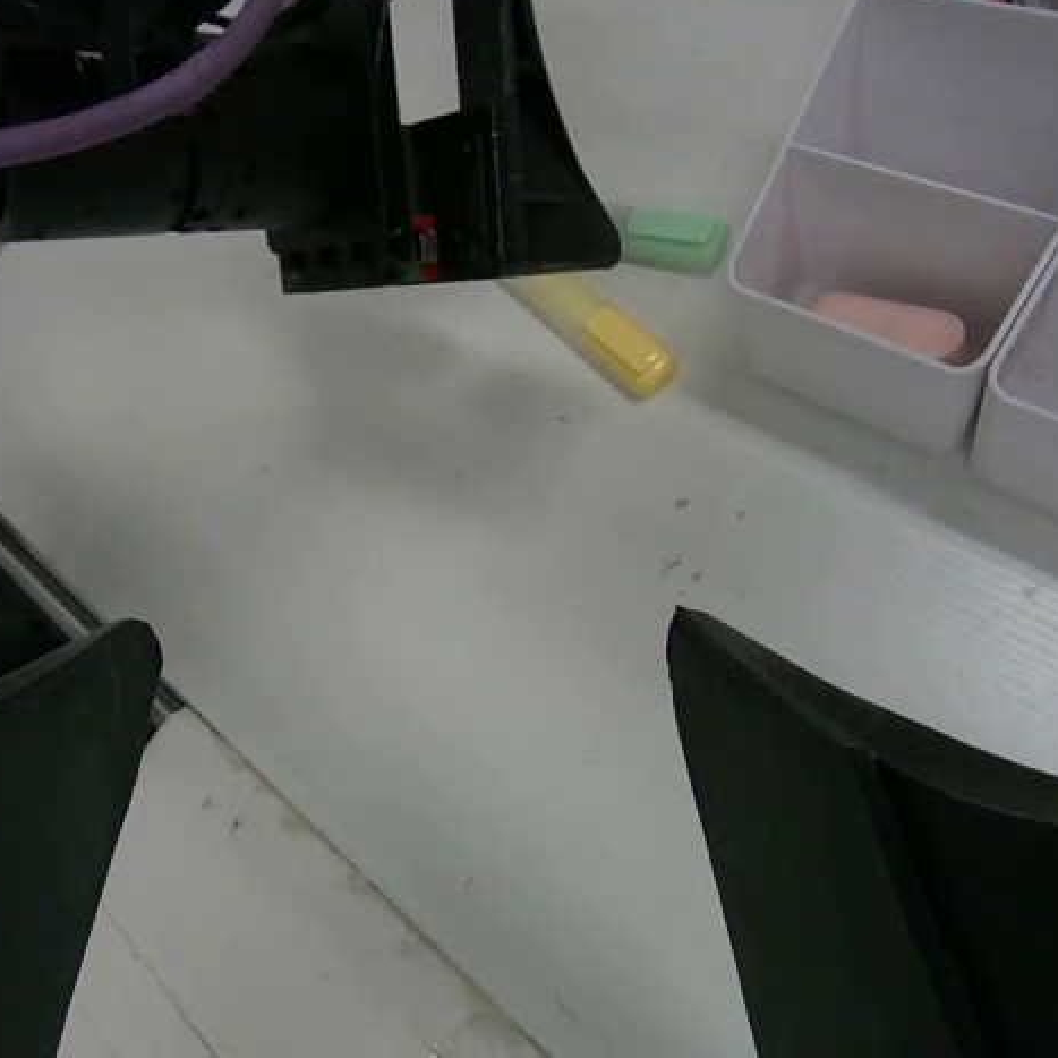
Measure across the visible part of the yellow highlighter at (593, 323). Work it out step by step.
True size ≈ 2.6 cm
Opposite edges: (573, 347), (610, 304)
Size in pixels = √((610 - 573)² + (347 - 304)²) = 57 px
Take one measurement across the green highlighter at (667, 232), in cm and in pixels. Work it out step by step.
True size ≈ 2.5 cm
Opposite edges: (662, 268), (670, 212)
Size in pixels = √((670 - 662)² + (268 - 212)²) = 57 px
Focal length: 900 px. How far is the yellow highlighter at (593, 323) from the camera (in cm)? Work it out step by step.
Distance from the camera = focal length · true size / size in pixels = 900 · 2.6 / 57 = 41.1 cm
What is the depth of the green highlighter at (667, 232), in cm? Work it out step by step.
Distance from the camera = focal length · true size / size in pixels = 900 · 2.5 / 57 = 39.5 cm
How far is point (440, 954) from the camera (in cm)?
35.3
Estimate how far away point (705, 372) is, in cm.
39.6
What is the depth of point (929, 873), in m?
0.070
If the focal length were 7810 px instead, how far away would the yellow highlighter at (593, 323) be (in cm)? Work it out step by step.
Distance from the camera = focal length · true size / size in pixels = 7810 · 2.6 / 57 = 356.2 cm
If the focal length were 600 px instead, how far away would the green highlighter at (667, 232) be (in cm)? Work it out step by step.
Distance from the camera = focal length · true size / size in pixels = 600 · 2.5 / 57 = 26.3 cm
